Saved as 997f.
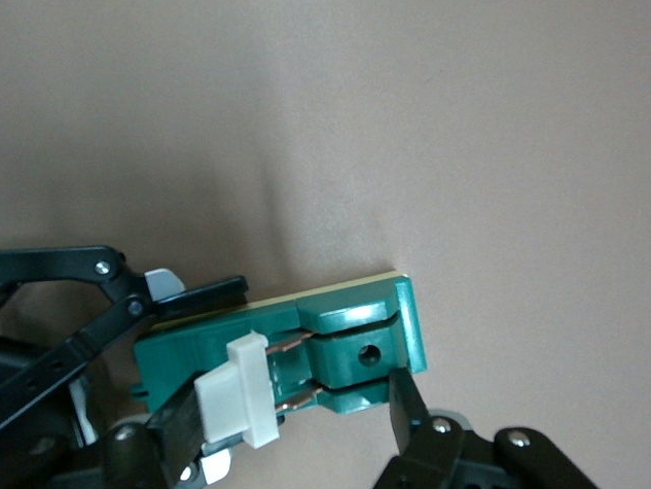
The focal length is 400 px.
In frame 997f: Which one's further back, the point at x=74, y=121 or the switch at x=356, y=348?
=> the point at x=74, y=121
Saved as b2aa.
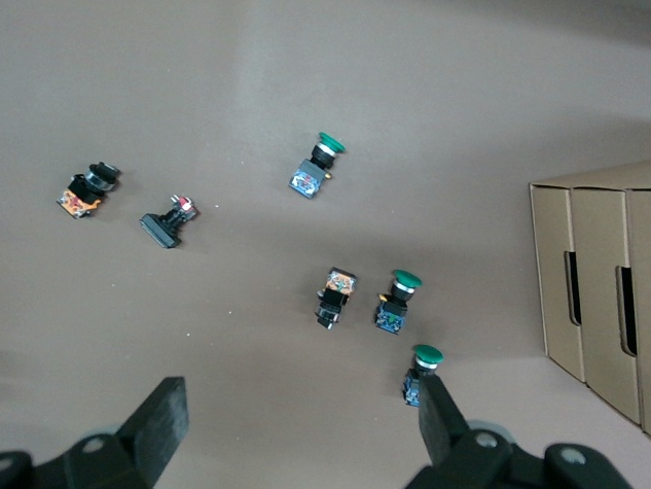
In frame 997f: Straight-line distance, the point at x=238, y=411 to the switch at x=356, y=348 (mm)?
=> about 49 millimeters
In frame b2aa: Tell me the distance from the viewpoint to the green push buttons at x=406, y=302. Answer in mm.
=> about 540 millimeters
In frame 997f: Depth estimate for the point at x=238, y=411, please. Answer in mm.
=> about 143 millimeters
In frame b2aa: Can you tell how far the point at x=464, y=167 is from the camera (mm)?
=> about 512 millimeters
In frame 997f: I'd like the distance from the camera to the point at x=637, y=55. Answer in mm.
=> about 211 millimeters
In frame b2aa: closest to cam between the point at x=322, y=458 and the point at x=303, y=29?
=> the point at x=303, y=29
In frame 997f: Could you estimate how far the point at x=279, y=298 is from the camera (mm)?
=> about 189 millimeters
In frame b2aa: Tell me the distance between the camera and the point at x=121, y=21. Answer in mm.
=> about 491 millimeters
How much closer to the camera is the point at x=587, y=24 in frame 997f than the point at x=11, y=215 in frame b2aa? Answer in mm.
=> 323 millimeters
